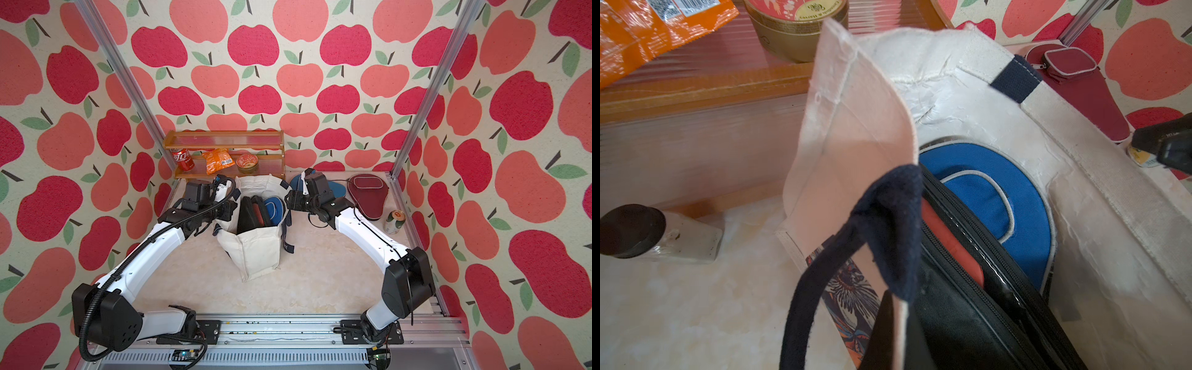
Between the spot at (912, 87) and the spot at (780, 48), what's closest to the camera?
spot at (912, 87)
From the camera, how far is the spot at (698, 90) (centimetres)?
17.6
distance from camera to the spot at (1106, 122) (centimetres)?
43.1
In terms of depth, which comes first from the camera: the spot at (846, 57) or the spot at (715, 92)?
spot at (846, 57)
Along the viewing direction, how far away is the spot at (656, 162) (centimetres)?
29.7
